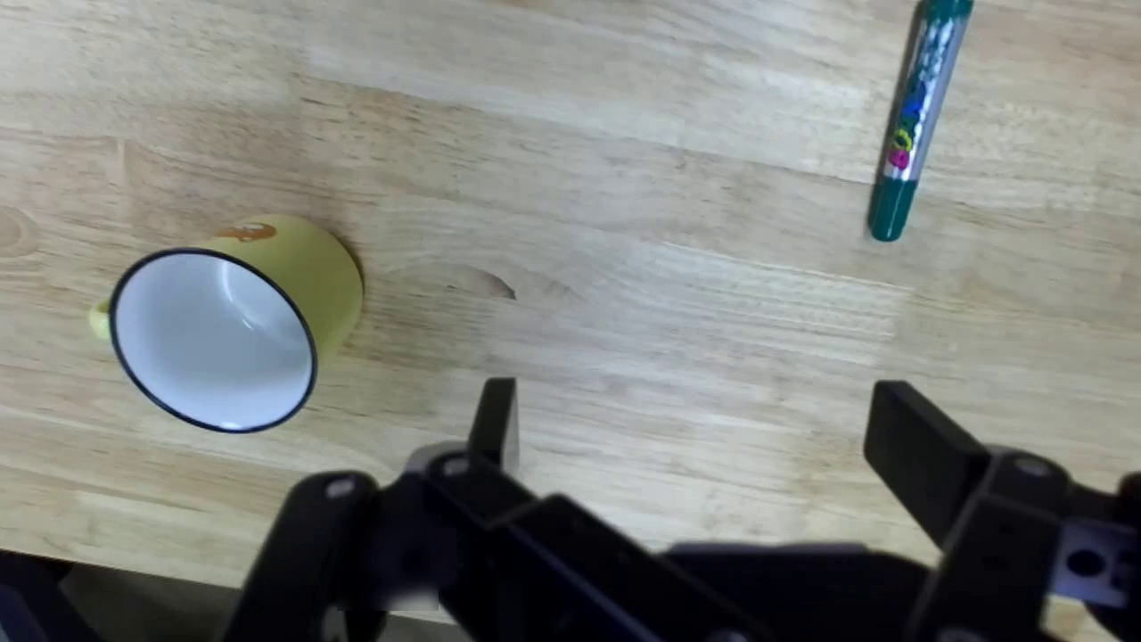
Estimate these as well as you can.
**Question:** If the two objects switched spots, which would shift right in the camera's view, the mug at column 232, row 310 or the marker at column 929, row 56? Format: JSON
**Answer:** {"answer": "the mug"}

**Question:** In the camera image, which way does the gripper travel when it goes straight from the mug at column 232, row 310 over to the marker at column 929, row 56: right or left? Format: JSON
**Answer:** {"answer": "right"}

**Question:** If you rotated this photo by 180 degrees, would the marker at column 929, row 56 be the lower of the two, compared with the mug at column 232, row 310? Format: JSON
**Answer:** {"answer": "yes"}

